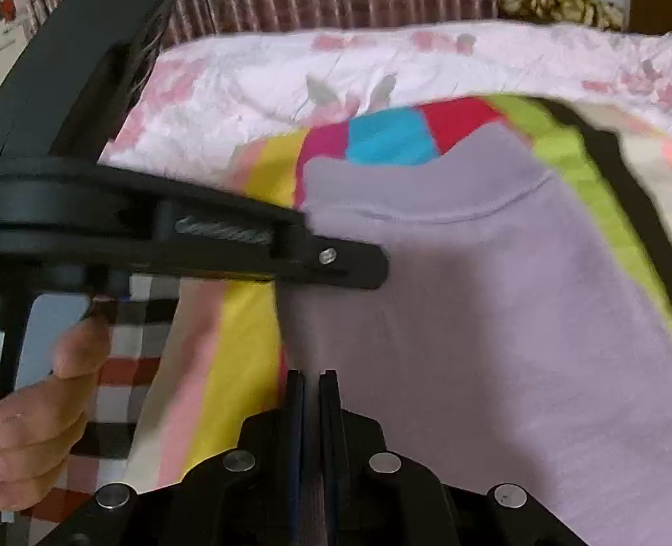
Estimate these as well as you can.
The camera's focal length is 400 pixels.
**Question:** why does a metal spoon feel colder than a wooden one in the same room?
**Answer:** metal conducts heat away from your hand faster than wood does.

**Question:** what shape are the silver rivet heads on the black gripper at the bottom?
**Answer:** round, like little discs

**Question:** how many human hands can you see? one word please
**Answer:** one

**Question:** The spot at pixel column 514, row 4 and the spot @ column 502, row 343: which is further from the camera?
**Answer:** the spot at pixel column 514, row 4

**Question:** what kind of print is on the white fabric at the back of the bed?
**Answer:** it has a pink floral print with some greyish leaves.

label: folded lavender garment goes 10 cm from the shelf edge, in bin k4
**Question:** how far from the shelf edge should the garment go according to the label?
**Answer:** the label says it should go 10 cm from the shelf edge.

